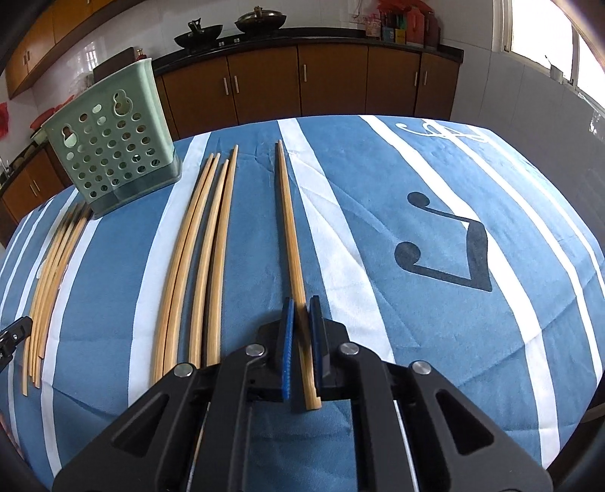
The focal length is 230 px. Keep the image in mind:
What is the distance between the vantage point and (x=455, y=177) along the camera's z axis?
21.9cm

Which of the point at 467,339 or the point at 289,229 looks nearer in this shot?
the point at 467,339

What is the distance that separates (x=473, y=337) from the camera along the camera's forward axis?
0.11 m

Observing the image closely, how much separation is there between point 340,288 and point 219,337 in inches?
3.01

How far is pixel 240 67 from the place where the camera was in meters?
0.95

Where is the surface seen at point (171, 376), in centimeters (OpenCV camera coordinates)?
(-4.4, 4.4, 6.0)

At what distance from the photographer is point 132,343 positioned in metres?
0.11

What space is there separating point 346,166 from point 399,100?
1456mm

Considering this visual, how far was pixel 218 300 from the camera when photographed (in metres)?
0.13

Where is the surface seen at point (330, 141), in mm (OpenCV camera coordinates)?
(35, -128, 266)

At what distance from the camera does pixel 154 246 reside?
168 millimetres

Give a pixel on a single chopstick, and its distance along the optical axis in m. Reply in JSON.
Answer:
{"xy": [289, 211], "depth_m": 0.179}

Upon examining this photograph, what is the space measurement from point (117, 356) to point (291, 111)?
1.41 m

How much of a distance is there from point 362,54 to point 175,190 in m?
1.37

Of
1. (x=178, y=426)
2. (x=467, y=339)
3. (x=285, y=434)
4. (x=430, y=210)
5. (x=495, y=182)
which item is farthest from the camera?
(x=495, y=182)

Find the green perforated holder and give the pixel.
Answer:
(110, 139)

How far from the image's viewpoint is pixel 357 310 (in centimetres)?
12.9

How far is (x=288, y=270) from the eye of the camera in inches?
5.87
